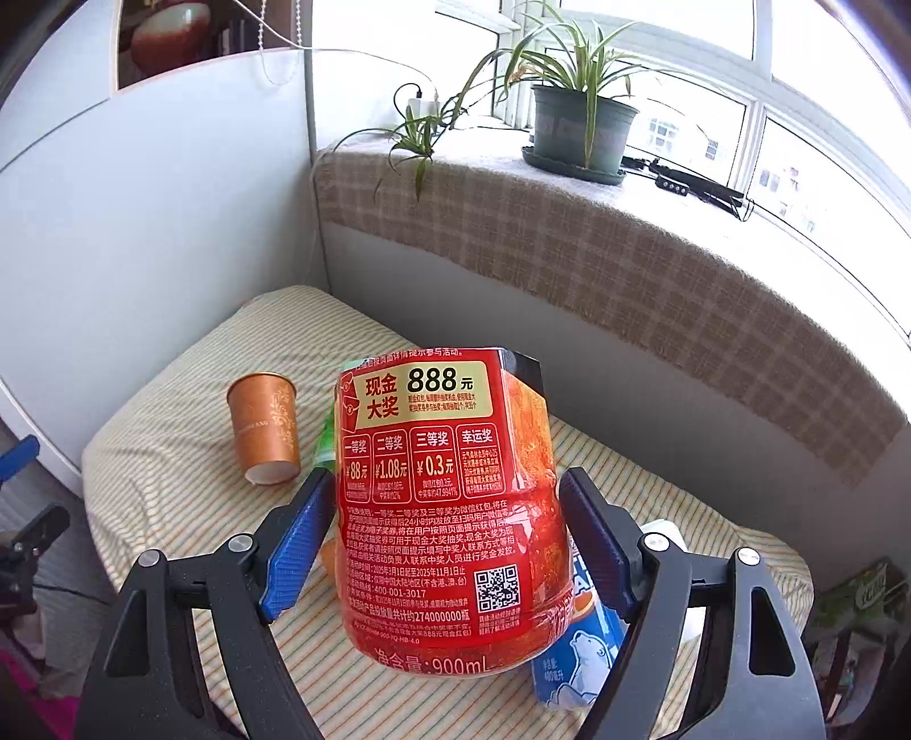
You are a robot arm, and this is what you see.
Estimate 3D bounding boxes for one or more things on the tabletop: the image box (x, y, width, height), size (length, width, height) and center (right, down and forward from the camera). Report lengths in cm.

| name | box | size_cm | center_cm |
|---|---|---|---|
| orange paper cup | [227, 372, 74, 113] | [7.8, 6.1, 6.4] | [-16.2, 5.6, 27.1] |

